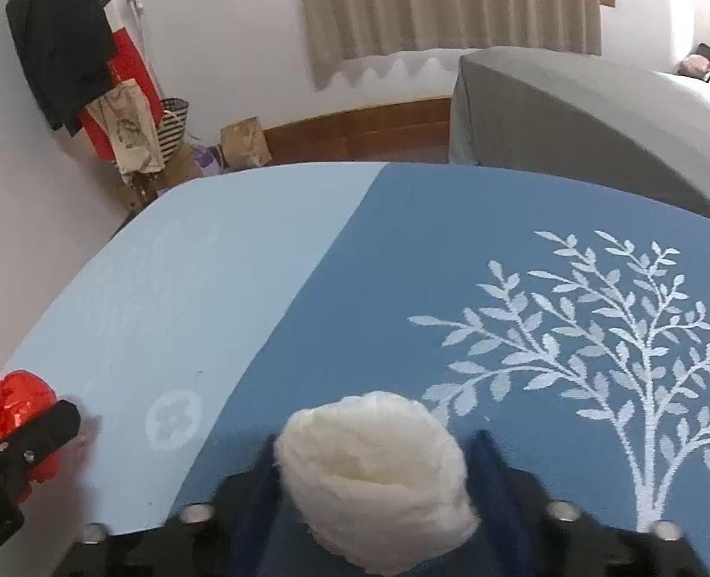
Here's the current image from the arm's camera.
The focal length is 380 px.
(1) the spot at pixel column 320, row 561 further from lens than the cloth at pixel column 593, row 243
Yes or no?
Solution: No.
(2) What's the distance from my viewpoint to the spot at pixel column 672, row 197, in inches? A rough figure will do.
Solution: 16 inches.
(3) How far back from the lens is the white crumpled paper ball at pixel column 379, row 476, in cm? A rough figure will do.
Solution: 8 centimeters.
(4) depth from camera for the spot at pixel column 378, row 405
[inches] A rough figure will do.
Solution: 4 inches.
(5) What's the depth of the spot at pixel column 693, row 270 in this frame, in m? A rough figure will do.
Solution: 0.16 meters.
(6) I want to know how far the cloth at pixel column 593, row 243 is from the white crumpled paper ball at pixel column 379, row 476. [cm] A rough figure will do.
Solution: 18 centimeters.
